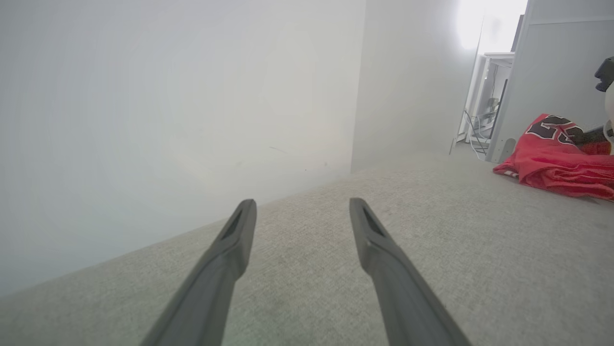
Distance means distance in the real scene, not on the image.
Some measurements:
The straight-line distance between the point at (421, 252) and the point at (259, 326) is 12.4 centimetres.
The estimated distance from the point at (374, 186) to the point at (181, 54) is 31.3 centimetres.
Given the point at (374, 186) and the point at (236, 266), the farther one from the lens is the point at (374, 186).
